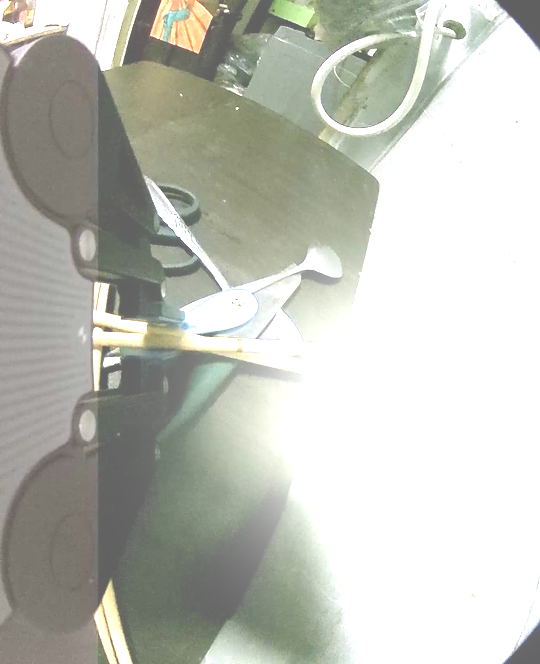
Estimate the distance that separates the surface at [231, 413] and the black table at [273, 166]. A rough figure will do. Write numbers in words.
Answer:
twenty-eight centimetres
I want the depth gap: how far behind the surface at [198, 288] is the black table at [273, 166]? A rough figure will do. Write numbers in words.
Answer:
eleven centimetres
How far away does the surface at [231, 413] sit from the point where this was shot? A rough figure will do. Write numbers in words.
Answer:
seventeen centimetres
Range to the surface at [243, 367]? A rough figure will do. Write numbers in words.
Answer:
nineteen centimetres
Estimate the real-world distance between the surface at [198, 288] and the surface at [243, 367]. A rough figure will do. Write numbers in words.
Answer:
six centimetres
